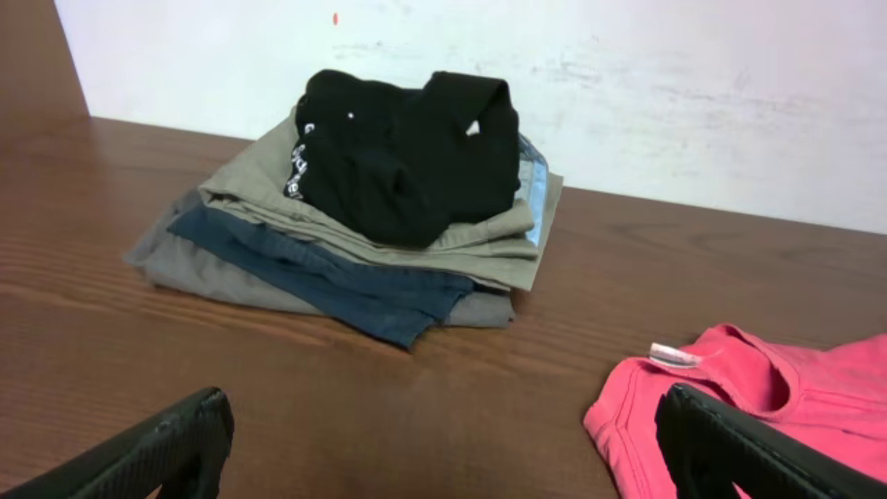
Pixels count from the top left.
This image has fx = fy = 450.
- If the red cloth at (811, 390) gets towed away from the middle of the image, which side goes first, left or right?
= right
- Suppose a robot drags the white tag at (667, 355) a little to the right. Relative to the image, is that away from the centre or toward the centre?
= away from the centre
